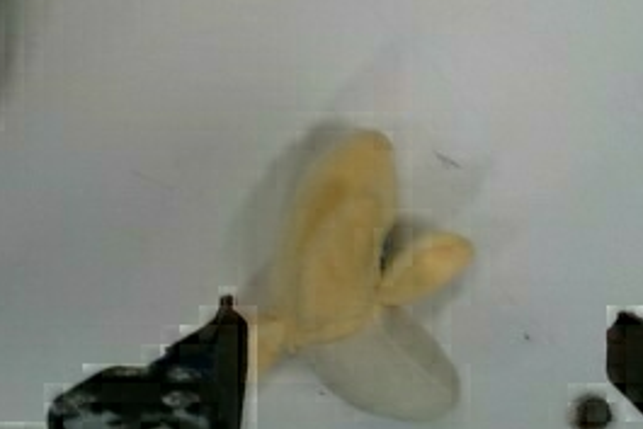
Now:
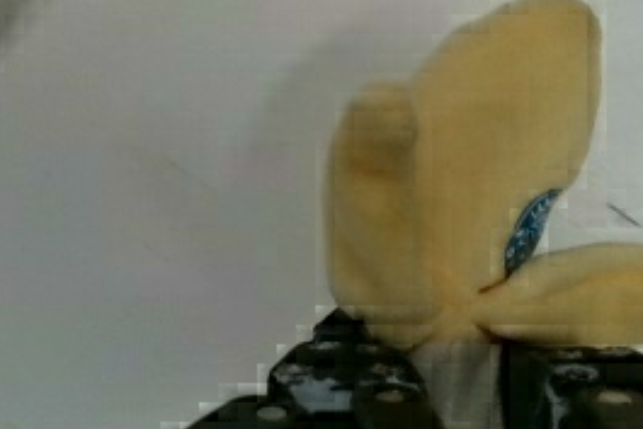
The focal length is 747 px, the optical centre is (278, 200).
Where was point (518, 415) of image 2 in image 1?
on the gripper
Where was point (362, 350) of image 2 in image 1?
on the gripper
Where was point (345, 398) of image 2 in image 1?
on the gripper
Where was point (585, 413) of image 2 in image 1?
on the gripper
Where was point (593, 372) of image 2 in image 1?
on the gripper
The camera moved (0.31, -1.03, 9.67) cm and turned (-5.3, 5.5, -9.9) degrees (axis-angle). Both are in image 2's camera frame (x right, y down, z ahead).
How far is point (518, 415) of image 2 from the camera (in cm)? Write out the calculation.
Match in image 1: it moves with the camera, so can't triangulate
Depth by eye ≈ 15.1 cm
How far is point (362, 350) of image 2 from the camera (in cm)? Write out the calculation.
Match in image 1: it moves with the camera, so can't triangulate
Depth by eye ≈ 13.6 cm
